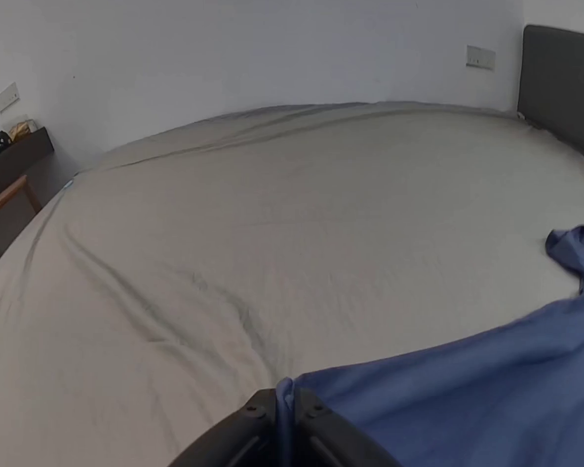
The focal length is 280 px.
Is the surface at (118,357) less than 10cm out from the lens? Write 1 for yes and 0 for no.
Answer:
0
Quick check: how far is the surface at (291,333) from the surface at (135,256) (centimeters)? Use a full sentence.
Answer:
Going straight from the surface at (291,333) to the surface at (135,256) covers 28.5cm.
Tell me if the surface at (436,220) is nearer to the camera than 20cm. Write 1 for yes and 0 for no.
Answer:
0
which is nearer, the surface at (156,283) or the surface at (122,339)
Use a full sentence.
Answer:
Of the surface at (156,283) and the surface at (122,339), the camera is closer to the surface at (122,339).
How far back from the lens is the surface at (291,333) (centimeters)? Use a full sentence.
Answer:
Seen from the camera, the surface at (291,333) lies at a depth of 25.8cm.
